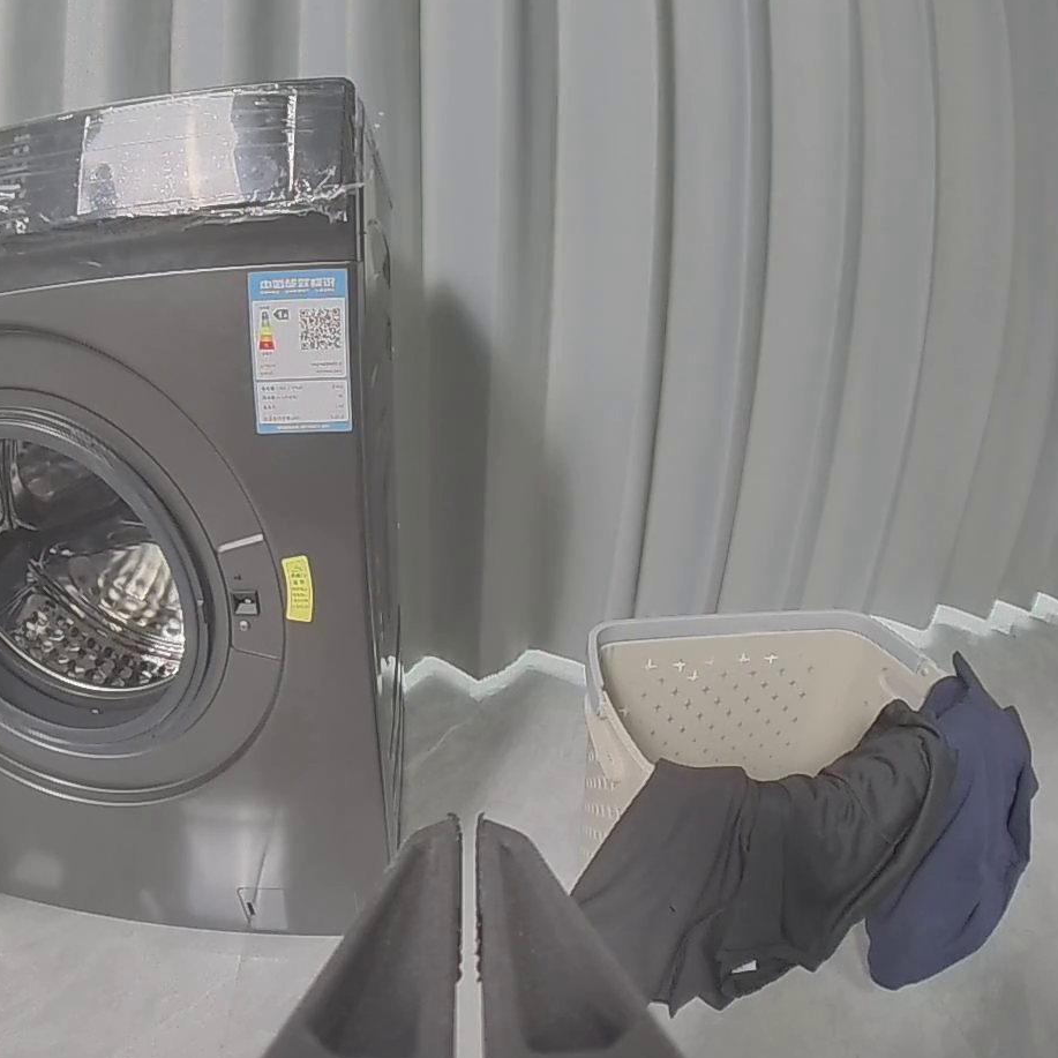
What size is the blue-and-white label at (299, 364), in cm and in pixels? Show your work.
Physical span ≈ 11.1 cm
Edge pixels: (297, 268), (302, 431)
Apparent span = √((302 − 297)² + (431 − 268)²) = 163 px
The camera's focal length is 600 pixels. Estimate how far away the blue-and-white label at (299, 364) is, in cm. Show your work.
Distance = focal length × physical span ÷ apparent span = 600 × 11.1 ÷ 163 = 40.9 cm
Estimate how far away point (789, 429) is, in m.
1.026
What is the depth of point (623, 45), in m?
0.780
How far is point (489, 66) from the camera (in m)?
0.774
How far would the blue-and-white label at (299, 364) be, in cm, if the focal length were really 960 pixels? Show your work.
Distance = focal length × physical span ÷ apparent span = 960 × 11.1 ÷ 163 = 65.4 cm
